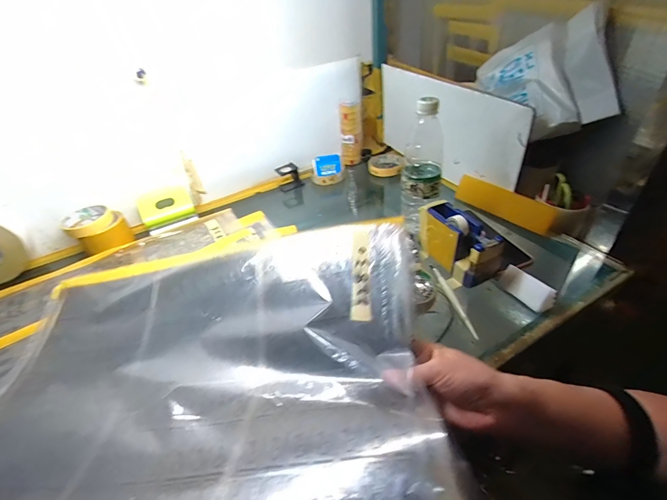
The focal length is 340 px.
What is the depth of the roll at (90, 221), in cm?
65.8
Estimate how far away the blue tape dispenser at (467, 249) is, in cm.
52.1
